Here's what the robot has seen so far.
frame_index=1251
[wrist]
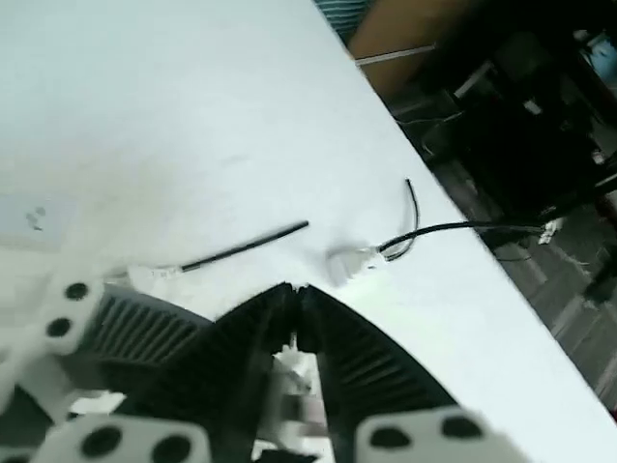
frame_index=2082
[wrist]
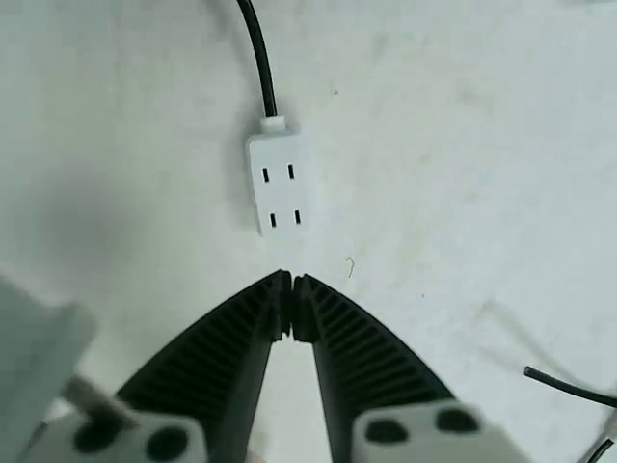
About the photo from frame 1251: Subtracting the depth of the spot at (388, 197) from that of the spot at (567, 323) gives 115.1 cm.
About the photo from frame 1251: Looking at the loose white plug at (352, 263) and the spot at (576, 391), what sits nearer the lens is the loose white plug at (352, 263).
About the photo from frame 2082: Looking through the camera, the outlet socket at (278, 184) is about 23.6 cm away.
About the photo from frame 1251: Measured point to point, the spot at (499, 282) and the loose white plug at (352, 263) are 21.4 cm apart.
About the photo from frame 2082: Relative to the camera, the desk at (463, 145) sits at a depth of 23.4 cm.
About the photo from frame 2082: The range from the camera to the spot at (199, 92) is 22.7 cm.
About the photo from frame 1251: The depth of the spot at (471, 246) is 52.1 cm.
